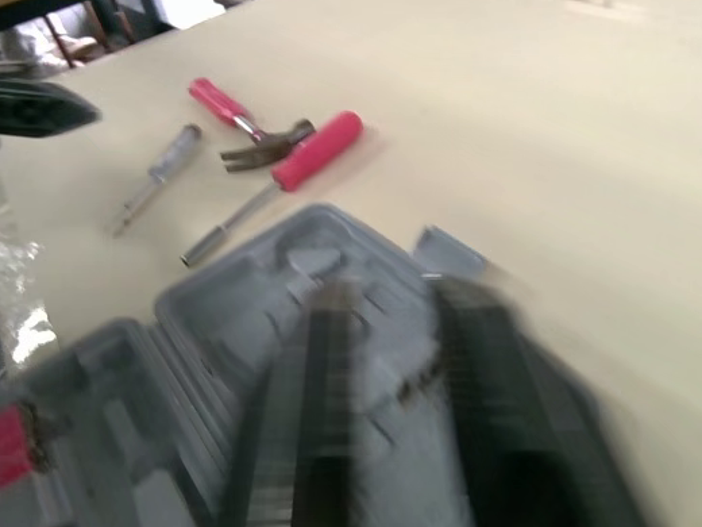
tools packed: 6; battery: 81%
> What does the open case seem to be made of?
It seems to be made of moulded plastic.
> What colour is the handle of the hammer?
The hammer's handle is pinkish red.
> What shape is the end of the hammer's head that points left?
It is a curved claw split into two prongs.
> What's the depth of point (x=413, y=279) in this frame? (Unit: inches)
Point (x=413, y=279) is at a depth of 10.9 inches.
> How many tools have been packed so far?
6 tools have been packed so far.
